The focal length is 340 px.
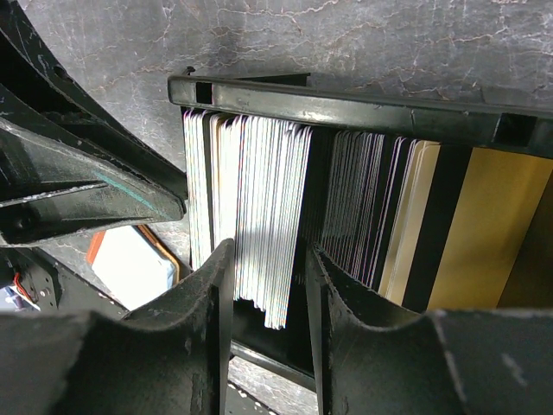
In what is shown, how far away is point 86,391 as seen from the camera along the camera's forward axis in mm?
33

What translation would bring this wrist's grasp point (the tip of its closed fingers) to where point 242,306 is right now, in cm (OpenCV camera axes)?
(-1.4, 3.0, 1.6)

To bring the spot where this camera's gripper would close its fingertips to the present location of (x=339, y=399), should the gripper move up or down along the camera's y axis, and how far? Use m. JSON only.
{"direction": "down", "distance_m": 0.025}

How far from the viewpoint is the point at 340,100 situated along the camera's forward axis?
9.2cm

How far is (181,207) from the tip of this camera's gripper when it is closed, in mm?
48

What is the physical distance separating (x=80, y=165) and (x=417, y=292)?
0.149m

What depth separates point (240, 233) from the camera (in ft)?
0.482

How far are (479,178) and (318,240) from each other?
0.062 m

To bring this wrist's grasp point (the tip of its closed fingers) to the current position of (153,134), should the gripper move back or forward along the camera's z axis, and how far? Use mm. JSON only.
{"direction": "forward", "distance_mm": 94}

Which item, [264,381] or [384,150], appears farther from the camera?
[264,381]

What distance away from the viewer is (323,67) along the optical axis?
16.9 cm

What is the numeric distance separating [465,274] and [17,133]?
0.177 metres

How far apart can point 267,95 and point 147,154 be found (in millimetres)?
88

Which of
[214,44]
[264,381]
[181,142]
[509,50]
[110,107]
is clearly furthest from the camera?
[264,381]

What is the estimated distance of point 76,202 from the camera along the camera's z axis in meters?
0.158

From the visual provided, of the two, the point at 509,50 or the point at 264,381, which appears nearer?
the point at 509,50

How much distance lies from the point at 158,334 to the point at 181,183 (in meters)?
0.132

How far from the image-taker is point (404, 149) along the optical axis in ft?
0.363

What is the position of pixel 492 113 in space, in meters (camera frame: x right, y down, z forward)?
(0.049, -0.022, 0.076)

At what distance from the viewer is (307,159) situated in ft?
0.386

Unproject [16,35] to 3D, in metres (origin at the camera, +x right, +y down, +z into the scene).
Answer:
(-0.111, -0.074, 0.144)

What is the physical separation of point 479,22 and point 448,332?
0.486ft

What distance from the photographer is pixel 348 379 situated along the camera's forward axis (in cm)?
6.3

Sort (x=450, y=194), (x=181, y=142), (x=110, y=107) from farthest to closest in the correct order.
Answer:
1. (x=110, y=107)
2. (x=181, y=142)
3. (x=450, y=194)

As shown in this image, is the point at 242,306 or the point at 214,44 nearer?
the point at 242,306

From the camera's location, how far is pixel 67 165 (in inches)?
5.74

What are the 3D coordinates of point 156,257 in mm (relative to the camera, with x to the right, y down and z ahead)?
(-98, 40, 281)
